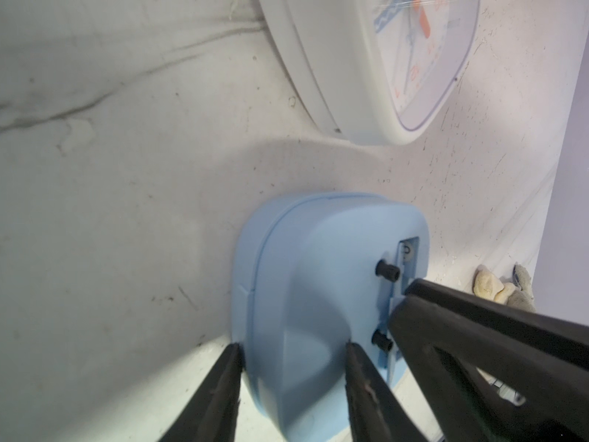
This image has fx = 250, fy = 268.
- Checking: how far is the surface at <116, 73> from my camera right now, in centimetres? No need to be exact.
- 7 cm
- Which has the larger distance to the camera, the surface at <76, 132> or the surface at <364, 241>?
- the surface at <364, 241>
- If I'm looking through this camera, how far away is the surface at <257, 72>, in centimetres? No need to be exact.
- 9 cm
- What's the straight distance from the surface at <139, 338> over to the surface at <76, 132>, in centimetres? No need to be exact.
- 7 cm
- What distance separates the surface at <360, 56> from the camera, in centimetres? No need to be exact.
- 7 cm
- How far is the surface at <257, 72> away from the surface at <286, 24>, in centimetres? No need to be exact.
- 2 cm
